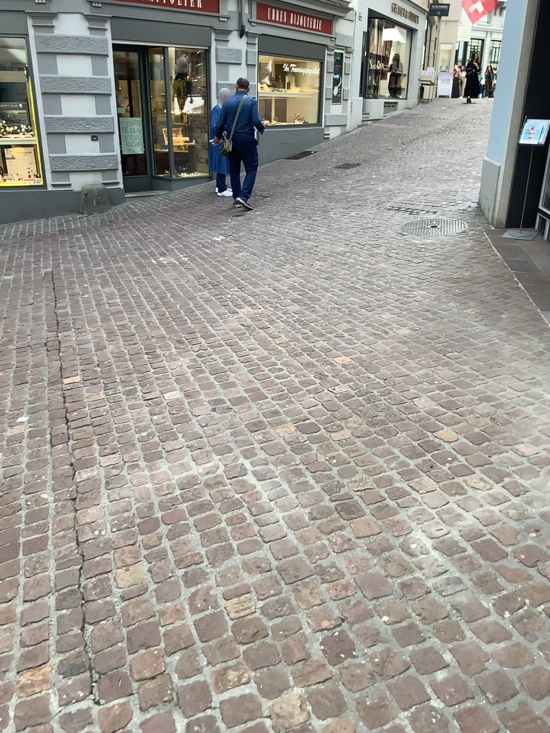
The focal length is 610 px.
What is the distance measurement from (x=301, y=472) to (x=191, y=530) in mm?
544

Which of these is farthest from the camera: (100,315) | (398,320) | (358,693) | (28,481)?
(100,315)

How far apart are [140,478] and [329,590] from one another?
1.05 m

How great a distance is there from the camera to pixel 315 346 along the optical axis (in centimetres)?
390

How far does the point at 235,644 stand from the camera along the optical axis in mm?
1775

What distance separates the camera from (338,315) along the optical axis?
4.42 m

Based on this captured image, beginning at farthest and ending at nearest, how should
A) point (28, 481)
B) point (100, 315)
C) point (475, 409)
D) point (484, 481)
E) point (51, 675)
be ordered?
point (100, 315)
point (475, 409)
point (28, 481)
point (484, 481)
point (51, 675)

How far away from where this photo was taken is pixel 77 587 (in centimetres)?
206

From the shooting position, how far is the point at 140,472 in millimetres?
2686

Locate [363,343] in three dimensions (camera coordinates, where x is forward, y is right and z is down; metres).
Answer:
(3.89, 0.57, -0.10)

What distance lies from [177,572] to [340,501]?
0.69 meters

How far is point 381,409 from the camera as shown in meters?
3.06

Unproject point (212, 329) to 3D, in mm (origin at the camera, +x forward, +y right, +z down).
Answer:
(4355, -443, -209)

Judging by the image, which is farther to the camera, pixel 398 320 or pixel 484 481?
pixel 398 320

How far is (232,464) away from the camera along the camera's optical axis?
8.82 ft

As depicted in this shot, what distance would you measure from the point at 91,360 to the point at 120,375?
377mm

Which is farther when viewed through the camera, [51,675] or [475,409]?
[475,409]

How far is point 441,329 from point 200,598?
266 cm

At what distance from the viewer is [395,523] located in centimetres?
222

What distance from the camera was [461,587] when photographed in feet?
6.28

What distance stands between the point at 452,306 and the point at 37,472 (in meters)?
3.04

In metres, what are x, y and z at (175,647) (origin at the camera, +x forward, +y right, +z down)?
(1.79, -0.29, 0.85)
